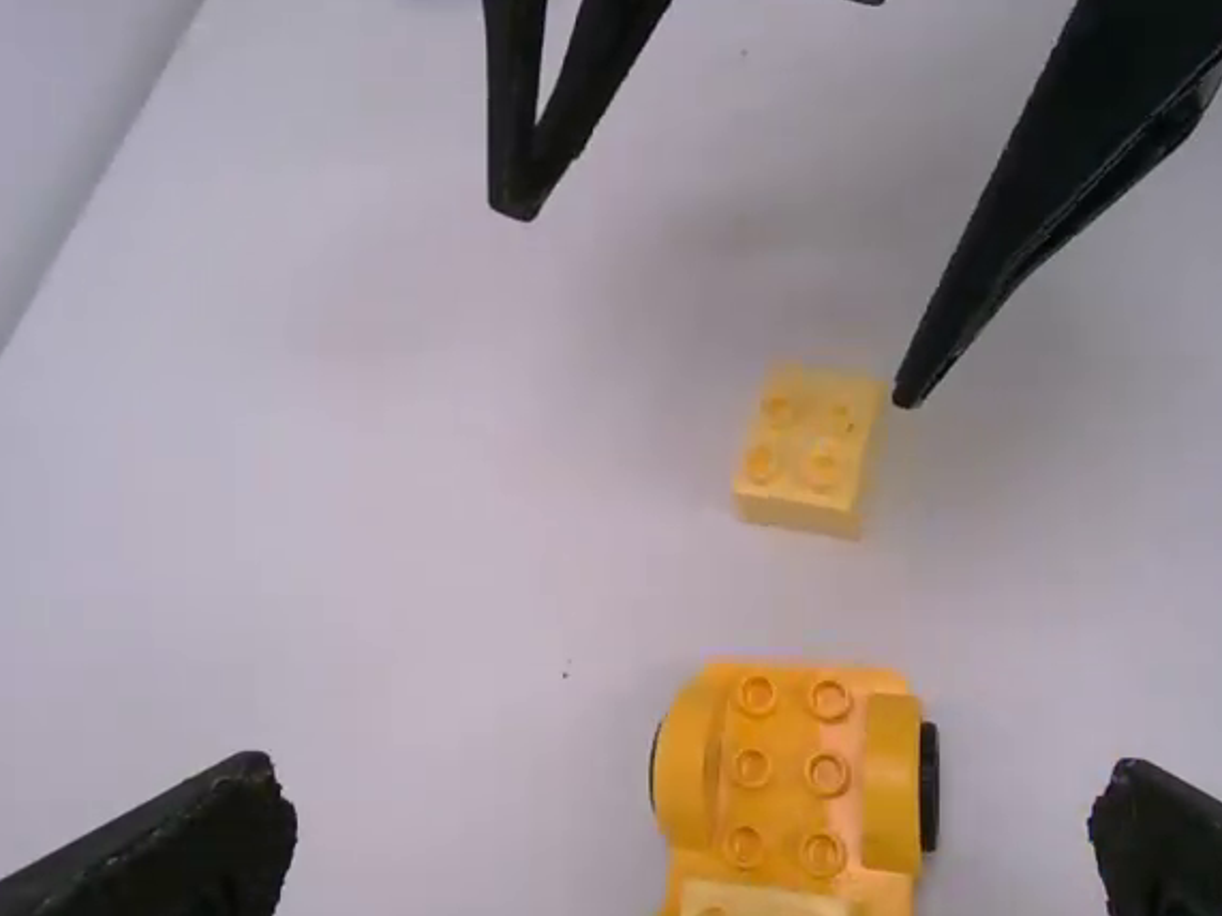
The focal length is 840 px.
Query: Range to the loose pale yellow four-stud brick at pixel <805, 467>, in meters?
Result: It's 0.21 m away.
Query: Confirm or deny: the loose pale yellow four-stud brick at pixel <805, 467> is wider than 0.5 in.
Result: yep
